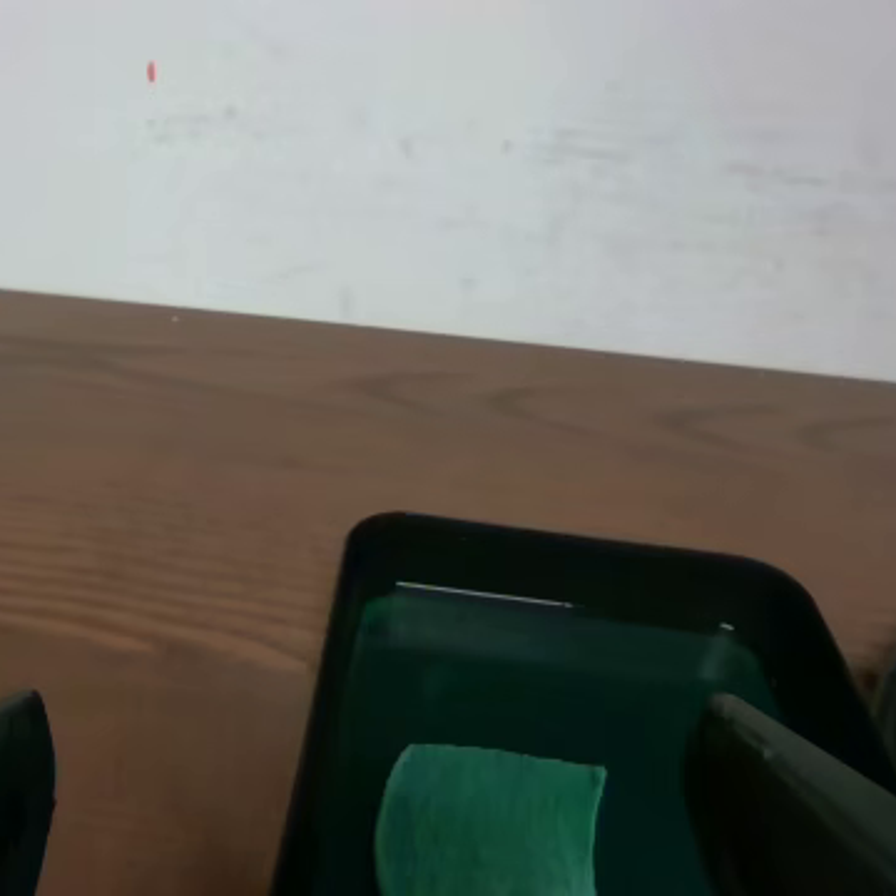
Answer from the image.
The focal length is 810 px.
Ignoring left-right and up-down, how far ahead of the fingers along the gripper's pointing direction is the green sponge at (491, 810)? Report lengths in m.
approximately 0.095 m
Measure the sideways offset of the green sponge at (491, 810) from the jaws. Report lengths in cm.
3.5 cm right
